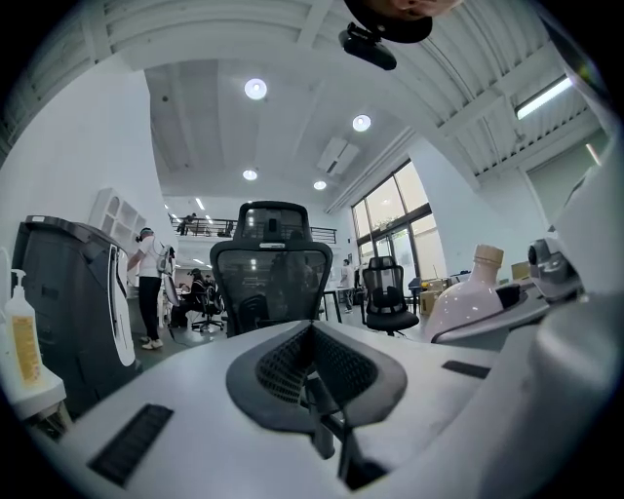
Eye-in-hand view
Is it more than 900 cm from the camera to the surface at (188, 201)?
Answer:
No
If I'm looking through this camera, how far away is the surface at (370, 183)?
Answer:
Approximately 569 cm
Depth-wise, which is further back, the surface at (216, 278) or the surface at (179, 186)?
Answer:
The surface at (179, 186)
